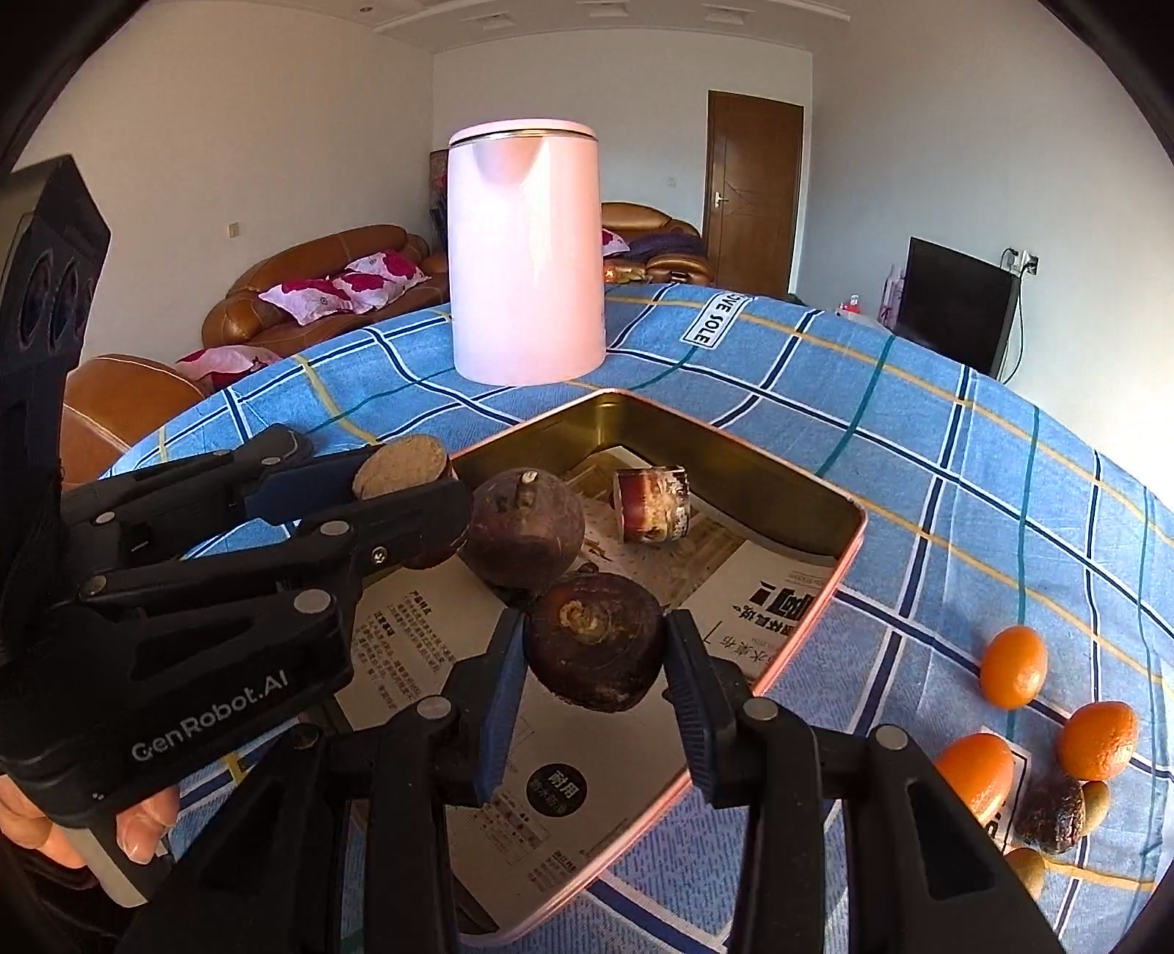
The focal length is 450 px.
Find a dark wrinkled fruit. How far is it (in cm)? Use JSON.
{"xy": [596, 634], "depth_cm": 10.8}
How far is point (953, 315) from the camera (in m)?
1.16
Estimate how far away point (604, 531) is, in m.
0.21
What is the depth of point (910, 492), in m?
0.24
